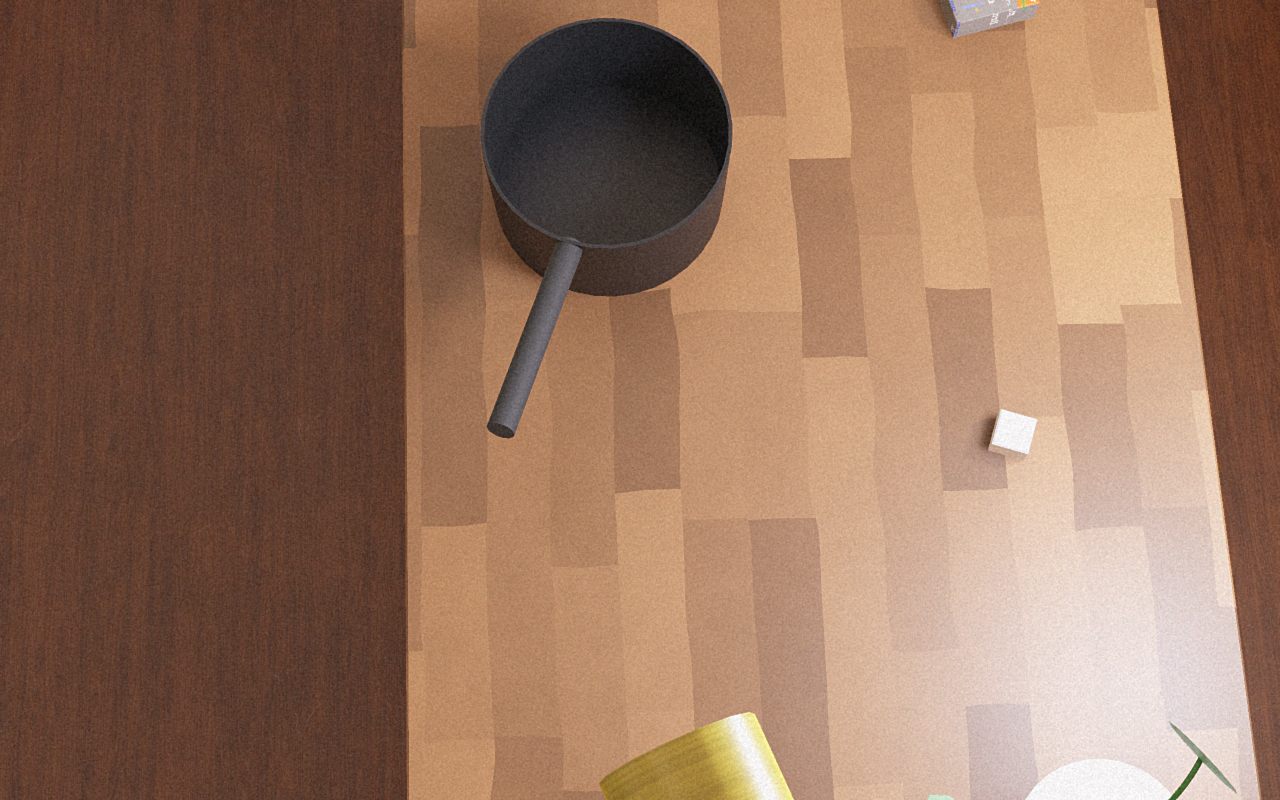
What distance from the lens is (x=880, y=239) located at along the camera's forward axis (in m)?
1.692

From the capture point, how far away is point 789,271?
168.4 centimetres

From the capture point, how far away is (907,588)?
1603 millimetres

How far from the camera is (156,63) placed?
2.755 m

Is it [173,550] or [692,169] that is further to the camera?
[173,550]

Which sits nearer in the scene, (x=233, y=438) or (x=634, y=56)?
(x=634, y=56)

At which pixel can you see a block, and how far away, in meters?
(1012, 434), 1.618 meters

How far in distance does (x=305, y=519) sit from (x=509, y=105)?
1.030 metres

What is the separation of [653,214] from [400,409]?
980mm

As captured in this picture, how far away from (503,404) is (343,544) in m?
1.101

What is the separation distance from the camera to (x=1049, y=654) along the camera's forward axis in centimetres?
158.7

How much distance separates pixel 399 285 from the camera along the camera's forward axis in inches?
104.60

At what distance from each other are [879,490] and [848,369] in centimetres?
10.5

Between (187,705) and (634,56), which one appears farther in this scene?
(187,705)

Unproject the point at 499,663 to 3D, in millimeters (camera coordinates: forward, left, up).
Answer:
(1585, 110, -207)

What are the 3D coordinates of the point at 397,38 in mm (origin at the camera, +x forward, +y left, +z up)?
(2765, 333, 496)

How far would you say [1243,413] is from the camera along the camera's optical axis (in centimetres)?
260.2

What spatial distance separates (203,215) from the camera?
2687 mm
